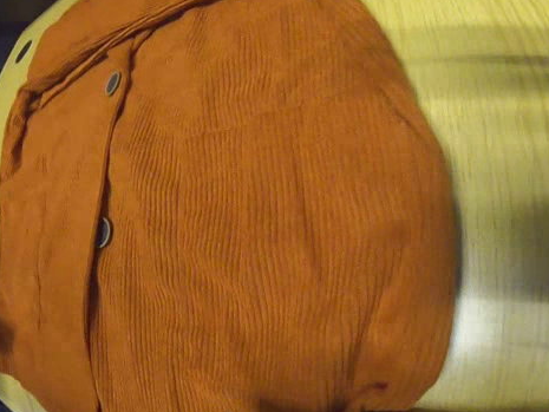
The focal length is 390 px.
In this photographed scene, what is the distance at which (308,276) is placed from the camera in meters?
0.149

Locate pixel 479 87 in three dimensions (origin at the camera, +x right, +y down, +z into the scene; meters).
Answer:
(0.085, -0.059, 0.137)

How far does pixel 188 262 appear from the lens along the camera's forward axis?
18.1cm

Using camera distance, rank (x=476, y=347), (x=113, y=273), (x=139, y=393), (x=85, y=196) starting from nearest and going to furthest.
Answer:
(x=476, y=347) < (x=139, y=393) < (x=113, y=273) < (x=85, y=196)

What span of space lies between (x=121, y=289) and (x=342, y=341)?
0.135m

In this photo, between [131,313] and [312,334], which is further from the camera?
[131,313]

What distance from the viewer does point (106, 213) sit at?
0.756 ft

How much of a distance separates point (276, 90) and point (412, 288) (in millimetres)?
123

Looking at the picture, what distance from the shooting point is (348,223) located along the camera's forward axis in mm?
147

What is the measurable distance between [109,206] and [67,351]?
0.121 m

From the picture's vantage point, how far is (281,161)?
0.555 ft

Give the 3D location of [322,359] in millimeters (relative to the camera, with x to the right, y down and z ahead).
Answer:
(19, 69, 137)

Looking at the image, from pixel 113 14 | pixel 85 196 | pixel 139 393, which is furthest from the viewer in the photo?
pixel 113 14

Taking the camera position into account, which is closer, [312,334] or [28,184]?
[312,334]

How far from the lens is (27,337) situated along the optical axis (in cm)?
26.7

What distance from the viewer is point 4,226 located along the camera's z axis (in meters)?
0.335

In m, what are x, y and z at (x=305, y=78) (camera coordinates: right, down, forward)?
(0.014, -0.071, 0.176)

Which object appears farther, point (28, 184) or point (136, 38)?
point (28, 184)

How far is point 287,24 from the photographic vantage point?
19.2 centimetres

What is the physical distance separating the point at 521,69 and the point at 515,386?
5.76 inches

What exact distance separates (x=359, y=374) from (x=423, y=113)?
123 mm

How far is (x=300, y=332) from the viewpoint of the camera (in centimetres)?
14.5

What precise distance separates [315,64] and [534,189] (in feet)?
0.389
